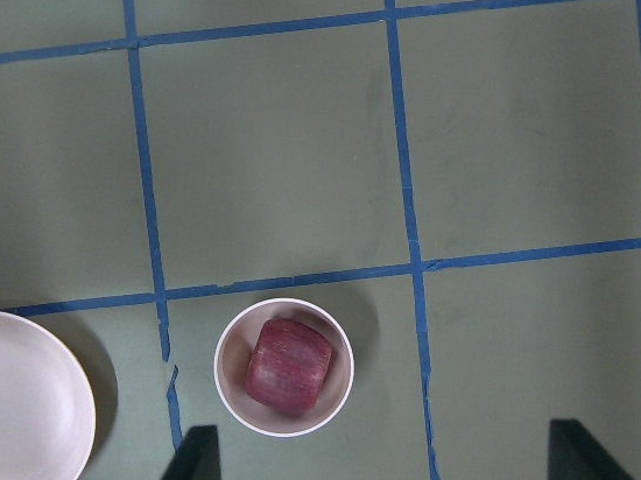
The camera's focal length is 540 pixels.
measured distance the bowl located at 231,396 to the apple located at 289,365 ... 62mm
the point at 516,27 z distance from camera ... 496mm
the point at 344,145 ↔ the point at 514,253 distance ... 191mm
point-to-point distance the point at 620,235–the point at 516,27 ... 219mm
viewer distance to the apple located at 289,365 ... 461mm
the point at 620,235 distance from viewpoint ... 503mm
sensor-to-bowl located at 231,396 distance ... 475mm
